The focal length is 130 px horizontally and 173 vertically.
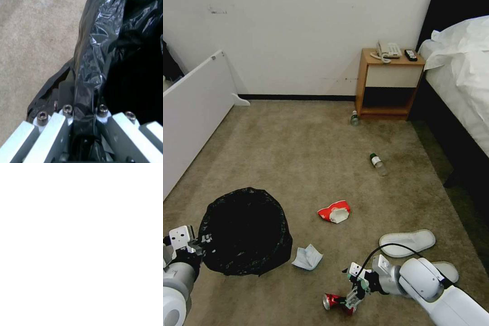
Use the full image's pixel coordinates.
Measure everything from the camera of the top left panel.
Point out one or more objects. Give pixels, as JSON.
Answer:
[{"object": "trash bin", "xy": [96, 54]}, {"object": "crinkly black bag", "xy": [93, 71]}]

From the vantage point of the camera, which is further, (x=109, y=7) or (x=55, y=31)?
(x=55, y=31)

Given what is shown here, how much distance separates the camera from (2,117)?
39.9cm

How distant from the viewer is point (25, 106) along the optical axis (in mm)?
433

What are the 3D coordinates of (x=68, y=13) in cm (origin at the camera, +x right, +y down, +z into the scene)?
(-7.3, -27.7, 67.2)

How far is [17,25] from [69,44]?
25.7cm

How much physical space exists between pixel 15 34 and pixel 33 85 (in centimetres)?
22.0

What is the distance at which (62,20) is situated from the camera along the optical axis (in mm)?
643

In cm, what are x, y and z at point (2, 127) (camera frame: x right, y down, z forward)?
(-26.3, 11.5, 38.9)

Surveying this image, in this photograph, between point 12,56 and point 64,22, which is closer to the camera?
point 12,56

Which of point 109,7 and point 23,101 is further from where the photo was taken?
point 23,101

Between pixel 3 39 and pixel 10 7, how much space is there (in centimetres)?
16.8

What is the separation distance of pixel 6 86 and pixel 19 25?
252 millimetres

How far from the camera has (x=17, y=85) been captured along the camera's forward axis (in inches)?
17.86

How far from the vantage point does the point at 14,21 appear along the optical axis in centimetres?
56.5

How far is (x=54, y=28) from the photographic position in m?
0.610

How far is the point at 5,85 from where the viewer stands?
0.442 metres

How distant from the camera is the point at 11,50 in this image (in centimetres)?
50.4
